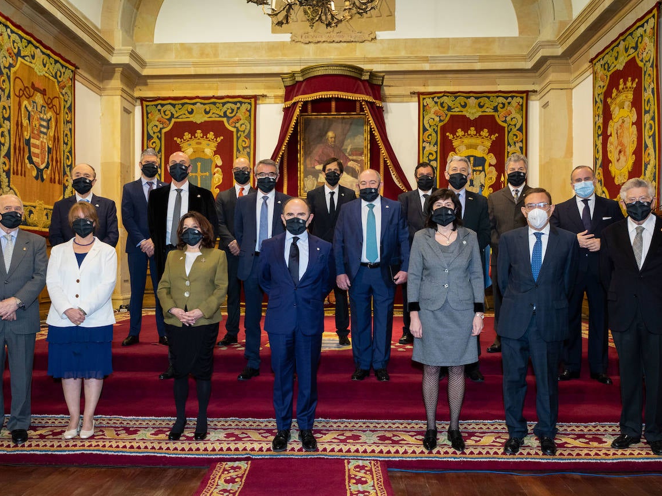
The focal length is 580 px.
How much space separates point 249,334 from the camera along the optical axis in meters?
4.40

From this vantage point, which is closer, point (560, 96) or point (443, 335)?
point (443, 335)

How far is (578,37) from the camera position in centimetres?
741

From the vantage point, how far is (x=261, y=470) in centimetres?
330

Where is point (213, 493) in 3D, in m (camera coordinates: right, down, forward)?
(-0.60, 1.26, 3.00)

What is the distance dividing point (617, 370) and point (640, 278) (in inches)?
54.8

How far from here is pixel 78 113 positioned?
7943 millimetres

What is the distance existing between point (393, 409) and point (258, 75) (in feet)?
20.4

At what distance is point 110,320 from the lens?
3741 millimetres

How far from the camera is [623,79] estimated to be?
260 inches

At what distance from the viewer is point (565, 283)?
11.8 ft

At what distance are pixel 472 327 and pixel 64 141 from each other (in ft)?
20.0

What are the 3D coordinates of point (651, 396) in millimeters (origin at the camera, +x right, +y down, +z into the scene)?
(1964, 908, 3586)

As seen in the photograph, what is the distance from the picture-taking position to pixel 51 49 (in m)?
7.15

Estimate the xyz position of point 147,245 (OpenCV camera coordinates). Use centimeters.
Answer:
(-146, -2, 465)

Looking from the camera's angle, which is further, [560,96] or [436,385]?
[560,96]

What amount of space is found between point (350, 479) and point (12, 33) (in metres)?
6.02

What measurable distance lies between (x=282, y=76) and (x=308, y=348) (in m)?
5.85

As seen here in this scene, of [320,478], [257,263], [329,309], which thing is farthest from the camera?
[329,309]

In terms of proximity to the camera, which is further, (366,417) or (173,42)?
(173,42)

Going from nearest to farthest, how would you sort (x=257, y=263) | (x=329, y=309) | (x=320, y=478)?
(x=320, y=478) → (x=257, y=263) → (x=329, y=309)

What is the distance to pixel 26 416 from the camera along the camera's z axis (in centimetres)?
374

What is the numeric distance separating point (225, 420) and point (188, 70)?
20.6ft
